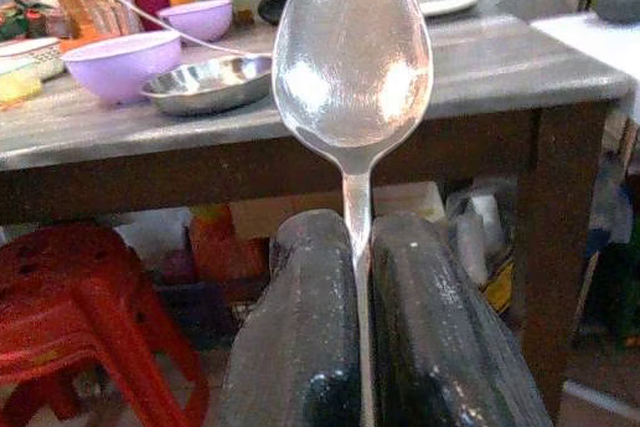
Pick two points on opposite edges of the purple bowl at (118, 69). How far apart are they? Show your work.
Actual size ≈ 12.1 cm
Edges: (75, 78), (179, 59)
Apparent size = √((179 - 75)² + (78 - 59)²) = 106 px
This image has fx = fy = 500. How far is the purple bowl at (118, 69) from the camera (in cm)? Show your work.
Depth = focal length × actual size / apparent size = 500 × 12.1 / 106 = 57.1 cm
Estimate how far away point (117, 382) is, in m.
0.806
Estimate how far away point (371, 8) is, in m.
0.119
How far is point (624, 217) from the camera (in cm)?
80.1
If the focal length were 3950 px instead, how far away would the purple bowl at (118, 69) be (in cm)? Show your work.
Depth = focal length × actual size / apparent size = 3950 × 12.1 / 106 = 450.9 cm
